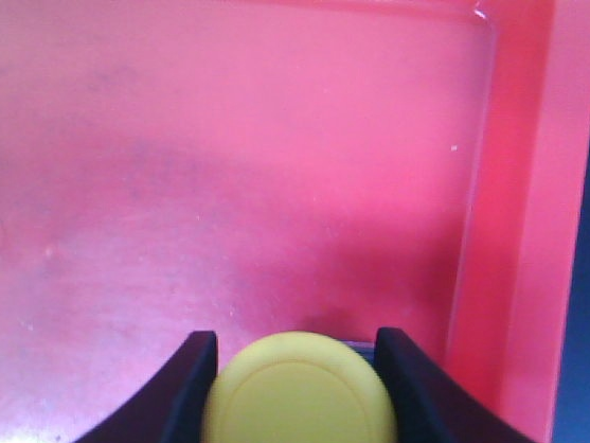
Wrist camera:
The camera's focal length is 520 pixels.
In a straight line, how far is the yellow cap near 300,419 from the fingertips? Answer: My estimate: 0.8 inches.
